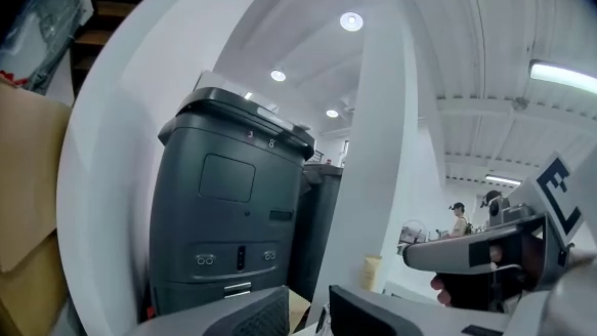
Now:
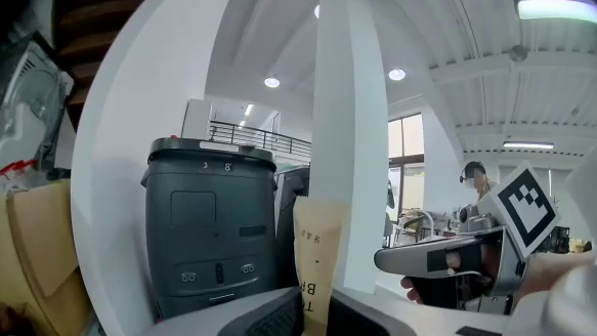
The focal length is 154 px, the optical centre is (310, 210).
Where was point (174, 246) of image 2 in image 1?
[195, 220]
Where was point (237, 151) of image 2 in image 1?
[290, 128]
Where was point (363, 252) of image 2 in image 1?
[389, 246]
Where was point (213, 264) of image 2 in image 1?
[236, 247]
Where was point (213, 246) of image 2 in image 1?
[241, 226]
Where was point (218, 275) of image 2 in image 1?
[239, 259]
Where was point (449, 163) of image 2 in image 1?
[431, 185]
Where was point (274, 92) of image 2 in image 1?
[278, 85]
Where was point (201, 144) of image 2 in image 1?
[258, 110]
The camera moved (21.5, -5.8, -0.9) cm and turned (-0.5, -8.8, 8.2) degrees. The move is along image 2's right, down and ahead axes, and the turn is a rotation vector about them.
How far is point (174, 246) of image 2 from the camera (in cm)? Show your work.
Match in image 1: (195, 220)
Lens distortion: too large to triangulate
Depth ~ 42.5 cm
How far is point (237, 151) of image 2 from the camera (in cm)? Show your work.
Match in image 1: (290, 128)
Lens distortion: too large to triangulate
Depth ~ 47.3 cm
